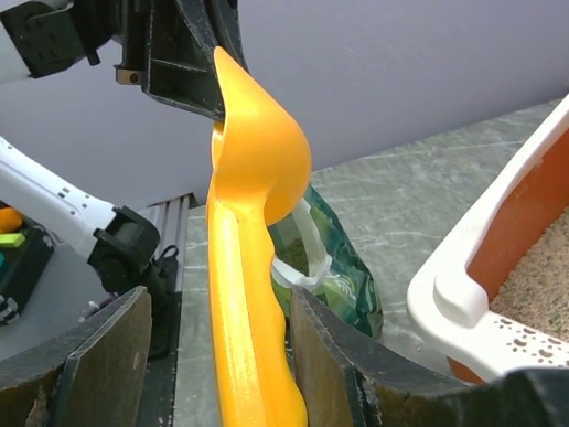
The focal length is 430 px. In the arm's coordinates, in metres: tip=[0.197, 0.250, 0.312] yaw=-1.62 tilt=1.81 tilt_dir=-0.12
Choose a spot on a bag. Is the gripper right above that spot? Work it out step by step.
Bag: pixel (318, 259)
Where the gripper would land: (218, 297)
Error right in the image ≈ 0.034 m
Error up in the image ≈ 0.138 m
Image right, in the arm's axes = (cos(yaw), sin(yaw)) = (cos(-1.62), sin(-1.62)) = (-0.049, -0.999)
Image up, in the arm's axes = (-sin(yaw), cos(yaw)) = (0.999, -0.049)
Move = error right · image right + error up · image up = 0.034 · (-0.049, -0.999) + 0.138 · (0.999, -0.049) = (0.136, -0.041) m
Goal = tip + move = (0.197, 0.250) + (0.136, -0.041) = (0.333, 0.209) m
Length of the move = √(0.136² + (-0.041)²) = 0.142 m
Lined up (within 0.02 m)? 0.142 ≥ 0.02, so no
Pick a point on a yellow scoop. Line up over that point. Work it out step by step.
Yellow scoop: pixel (261, 160)
Where the gripper would land: (218, 297)
Error right in the image ≈ 0.023 m
Error up in the image ≈ 0.048 m
Image right, in the arm's axes = (cos(yaw), sin(yaw)) = (cos(-1.62), sin(-1.62)) = (-0.049, -0.999)
Image up, in the arm's axes = (-sin(yaw), cos(yaw)) = (0.999, -0.049)
Move = error right · image right + error up · image up = 0.023 · (-0.049, -0.999) + 0.048 · (0.999, -0.049) = (0.047, -0.025) m
Goal = tip + move = (0.197, 0.250) + (0.047, -0.025) = (0.244, 0.225) m
Length of the move = √(0.047² + (-0.025)²) = 0.053 m
Lined up before moving (within 0.02 m)? 0.053 ≥ 0.02, so no
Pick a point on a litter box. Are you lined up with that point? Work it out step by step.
Litter box: pixel (484, 344)
Where the gripper would land: (218, 297)
Error right in the image ≈ 0.136 m
Error up in the image ≈ 0.102 m, after correcting for the viewing angle (in raw pixels, the point is below the landing spot)
Image right, in the arm's axes = (cos(yaw), sin(yaw)) = (cos(-1.62), sin(-1.62)) = (-0.049, -0.999)
Image up, in the arm's axes = (-sin(yaw), cos(yaw)) = (0.999, -0.049)
Move = error right · image right + error up · image up = 0.136 · (-0.049, -0.999) + 0.102 · (0.999, -0.049) = (0.095, -0.141) m
Goal = tip + move = (0.197, 0.250) + (0.095, -0.141) = (0.292, 0.109) m
Length of the move = √(0.095² + (-0.141)²) = 0.170 m
Lined up (within 0.02 m)? 0.170 ≥ 0.02, so no
